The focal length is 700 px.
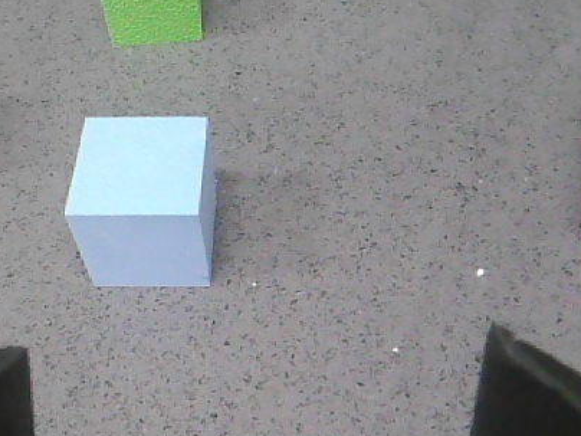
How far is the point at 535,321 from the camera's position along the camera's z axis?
343mm

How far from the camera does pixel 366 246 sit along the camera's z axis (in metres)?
0.37

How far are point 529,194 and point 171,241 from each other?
0.647 ft

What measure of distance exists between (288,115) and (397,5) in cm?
13.0

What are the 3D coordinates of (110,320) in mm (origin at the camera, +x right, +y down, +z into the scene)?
(-89, 50, 343)

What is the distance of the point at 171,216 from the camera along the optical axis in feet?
1.01

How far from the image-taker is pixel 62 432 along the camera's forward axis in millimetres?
307

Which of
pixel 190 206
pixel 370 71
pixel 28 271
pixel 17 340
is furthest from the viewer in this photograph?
pixel 370 71

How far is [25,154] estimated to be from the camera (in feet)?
1.35

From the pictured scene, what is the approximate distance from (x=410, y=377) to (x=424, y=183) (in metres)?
0.12

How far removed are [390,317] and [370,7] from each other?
24.4cm

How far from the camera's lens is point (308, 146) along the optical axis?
0.41 metres

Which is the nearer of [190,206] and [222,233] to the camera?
[190,206]

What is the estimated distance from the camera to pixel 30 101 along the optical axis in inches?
17.24

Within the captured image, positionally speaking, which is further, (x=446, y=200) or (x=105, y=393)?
(x=446, y=200)

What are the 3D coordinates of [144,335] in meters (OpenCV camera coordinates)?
(-0.071, 0.057, 0.337)

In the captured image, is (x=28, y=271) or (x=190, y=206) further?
(x=28, y=271)

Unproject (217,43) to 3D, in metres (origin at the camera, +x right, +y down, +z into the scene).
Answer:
(-0.049, -0.116, 0.472)

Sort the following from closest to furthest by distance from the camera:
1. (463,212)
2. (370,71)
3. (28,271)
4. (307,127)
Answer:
(28,271) → (463,212) → (307,127) → (370,71)

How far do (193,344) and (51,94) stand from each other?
20.5cm

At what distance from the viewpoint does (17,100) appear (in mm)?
439

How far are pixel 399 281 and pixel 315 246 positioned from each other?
4.6 cm

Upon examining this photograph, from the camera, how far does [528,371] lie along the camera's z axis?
0.09 metres
